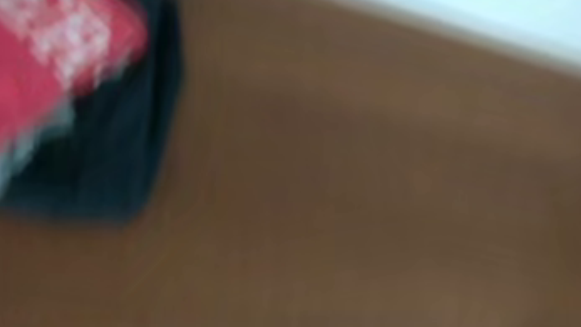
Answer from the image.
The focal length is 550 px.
**Question:** The point at (20, 282) is how far from the camera?
**Answer:** 17.2 inches

**Question:** The point at (330, 321) is how far from the camera?
**Answer:** 19.2 inches

**Question:** The point at (253, 175) is how far from the camera?
**Answer:** 20.7 inches

**Question:** The point at (2, 285) is how far from the camera?
**Answer:** 17.1 inches

**Question:** The point at (375, 14) is how far from the camera?
**Answer:** 25.6 inches

**Question:** The point at (580, 173) is how far from the camera?
**Answer:** 25.2 inches

